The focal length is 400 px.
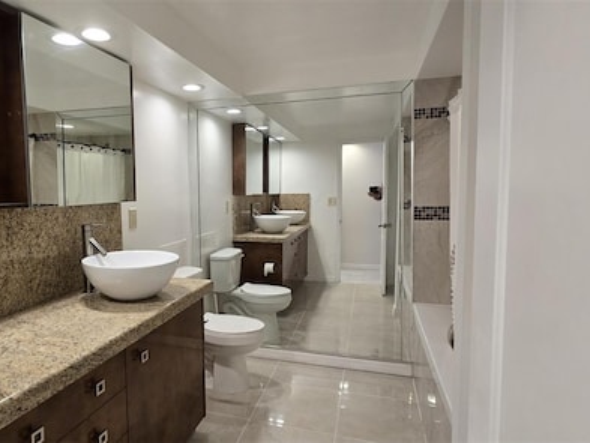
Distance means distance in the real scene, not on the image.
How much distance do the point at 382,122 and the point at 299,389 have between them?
2.47 metres

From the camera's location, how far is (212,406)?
8.03 ft

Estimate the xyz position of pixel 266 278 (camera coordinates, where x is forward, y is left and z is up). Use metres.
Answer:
(3.94, 0.30, -0.56)

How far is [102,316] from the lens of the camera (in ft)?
4.92

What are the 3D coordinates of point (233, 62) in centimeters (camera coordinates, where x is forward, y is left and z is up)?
(280, 45, 113)

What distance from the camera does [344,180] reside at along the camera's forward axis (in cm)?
580

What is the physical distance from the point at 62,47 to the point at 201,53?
2.71 feet

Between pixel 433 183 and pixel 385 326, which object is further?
pixel 385 326

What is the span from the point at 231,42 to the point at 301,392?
2.28m

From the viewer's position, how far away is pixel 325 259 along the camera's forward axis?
16.4 ft

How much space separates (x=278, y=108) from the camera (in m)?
3.34

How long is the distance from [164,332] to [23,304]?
61cm

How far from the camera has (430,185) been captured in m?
2.75

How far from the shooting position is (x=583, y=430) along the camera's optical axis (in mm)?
532

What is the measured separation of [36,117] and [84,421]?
121 centimetres

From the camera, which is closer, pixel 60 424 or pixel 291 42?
pixel 60 424

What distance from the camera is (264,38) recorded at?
2390 mm

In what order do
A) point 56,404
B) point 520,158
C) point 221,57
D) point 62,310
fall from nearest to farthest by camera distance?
point 520,158 < point 56,404 < point 62,310 < point 221,57

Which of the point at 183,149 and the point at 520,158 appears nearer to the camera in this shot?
the point at 520,158

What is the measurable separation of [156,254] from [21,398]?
116 centimetres

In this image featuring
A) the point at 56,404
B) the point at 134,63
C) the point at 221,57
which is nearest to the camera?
the point at 56,404

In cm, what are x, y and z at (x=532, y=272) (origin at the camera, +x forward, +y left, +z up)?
(66, -35, -8)

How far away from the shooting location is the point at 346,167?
5777 mm
